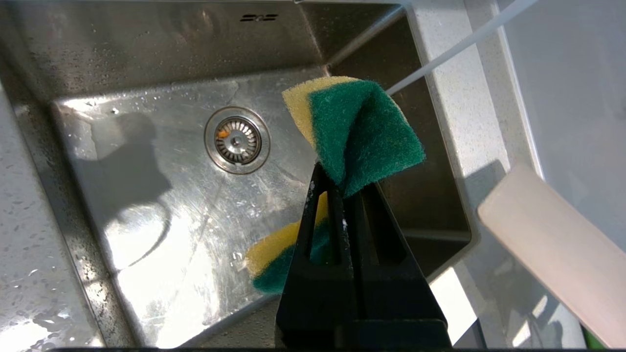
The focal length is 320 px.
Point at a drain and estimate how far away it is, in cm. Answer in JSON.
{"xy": [235, 131], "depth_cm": 55.1}
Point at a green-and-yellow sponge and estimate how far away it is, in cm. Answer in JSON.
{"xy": [355, 128], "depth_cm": 11.2}
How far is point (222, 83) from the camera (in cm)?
54.4
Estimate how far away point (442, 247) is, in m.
0.527
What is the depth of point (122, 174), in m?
0.445
